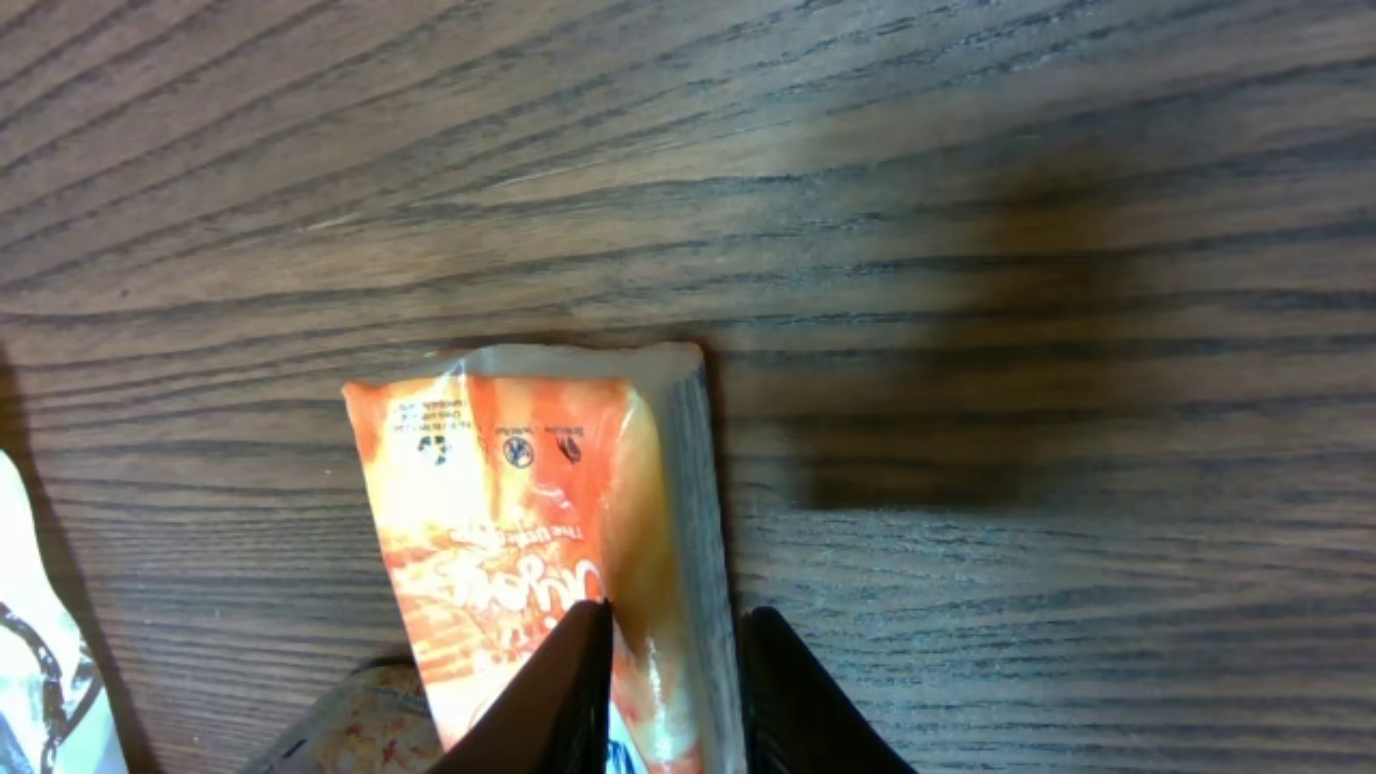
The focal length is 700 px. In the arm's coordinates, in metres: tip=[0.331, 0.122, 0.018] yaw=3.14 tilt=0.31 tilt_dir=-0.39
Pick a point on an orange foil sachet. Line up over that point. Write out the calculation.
Orange foil sachet: pixel (517, 536)
Where the gripper would land: (689, 621)
Gap right in the picture ≈ -0.027 m
Gap up in the picture ≈ 0.008 m
Picture right, in the arm's axes = (cos(yaw), sin(yaw)) = (cos(3.14), sin(3.14)) = (-1.000, 0.002)
Picture up, in the arm's axes = (-sin(yaw), cos(yaw)) = (-0.002, -1.000)
Move = gap right × picture right + gap up × picture up = -0.027 × (-1.000, 0.002) + 0.008 × (-0.002, -1.000) = (0.027, -0.008) m
Goal = tip + move = (0.331, 0.122) + (0.027, -0.008) = (0.358, 0.114) m
Length of the move = √(0.027² + (-0.008)²) = 0.028 m
Lined up to begin with (within 0.02 m)? 0.028 ≥ 0.02, so no
